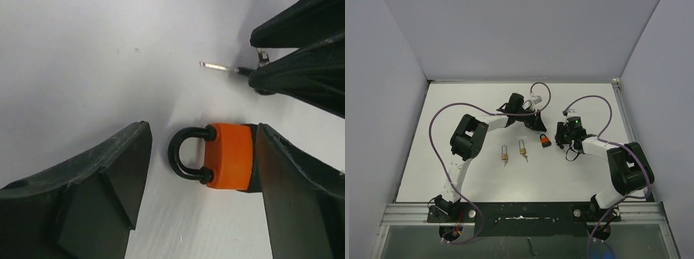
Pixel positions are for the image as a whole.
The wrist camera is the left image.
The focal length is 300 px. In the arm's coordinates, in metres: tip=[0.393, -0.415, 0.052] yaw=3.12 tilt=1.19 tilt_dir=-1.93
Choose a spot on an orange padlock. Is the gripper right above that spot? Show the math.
Orange padlock: pixel (228, 155)
Going straight down, the gripper lands at: (161, 130)
Offset right in the picture: about 0.038 m
Offset up in the picture: about -0.014 m
Picture right, in the arm's axes = (cos(yaw), sin(yaw)) = (cos(3.12), sin(3.12)) = (-1.000, 0.022)
Picture up, in the arm's axes = (-sin(yaw), cos(yaw)) = (-0.022, -1.000)
Move = offset right * picture right + offset up * picture up = 0.038 * (-1.000, 0.022) + (-0.014) * (-0.022, -1.000) = (-0.038, 0.015) m
Target = tip + move = (0.393, -0.415) + (-0.038, 0.015) = (0.355, -0.400) m
Distance to move = sqrt((-0.038)^2 + 0.015^2) = 0.041 m
Lined up (within 0.02 m)? 0.041 >= 0.02, so no
